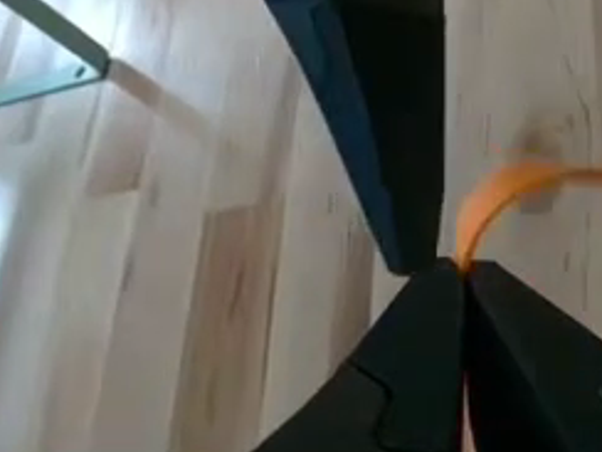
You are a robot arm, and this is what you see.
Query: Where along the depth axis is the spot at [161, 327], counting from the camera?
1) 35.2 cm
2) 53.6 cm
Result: 1
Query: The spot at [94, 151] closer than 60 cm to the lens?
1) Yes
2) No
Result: 1
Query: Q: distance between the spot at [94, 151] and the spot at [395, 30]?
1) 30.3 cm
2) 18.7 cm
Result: 1
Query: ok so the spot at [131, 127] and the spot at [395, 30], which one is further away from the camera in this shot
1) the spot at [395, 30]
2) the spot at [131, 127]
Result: 2
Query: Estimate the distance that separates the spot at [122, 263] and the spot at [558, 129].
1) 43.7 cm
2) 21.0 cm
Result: 2
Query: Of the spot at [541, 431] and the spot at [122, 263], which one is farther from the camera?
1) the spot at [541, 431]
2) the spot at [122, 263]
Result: 2
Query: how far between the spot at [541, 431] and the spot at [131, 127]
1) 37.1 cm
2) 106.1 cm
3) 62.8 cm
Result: 1
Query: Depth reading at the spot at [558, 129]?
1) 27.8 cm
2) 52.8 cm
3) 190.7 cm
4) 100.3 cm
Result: 1
